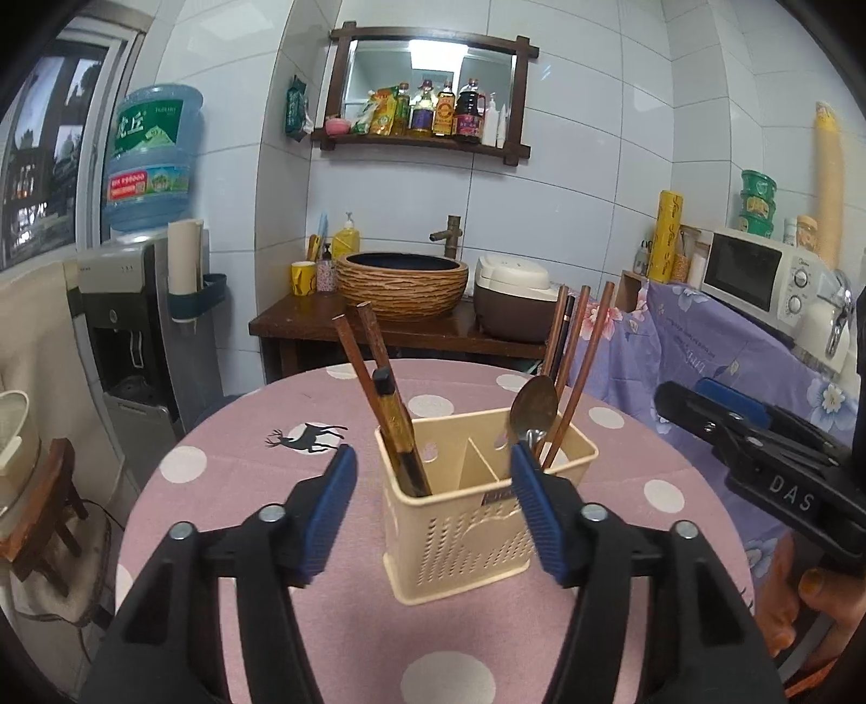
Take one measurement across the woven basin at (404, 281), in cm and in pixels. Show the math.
True size: about 35.7 cm
Opposite edges: (336, 286), (465, 286)
Apparent size = 465 - 336 = 129 px
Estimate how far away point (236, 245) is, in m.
0.753
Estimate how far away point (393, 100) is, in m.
0.853
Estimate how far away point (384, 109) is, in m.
0.866
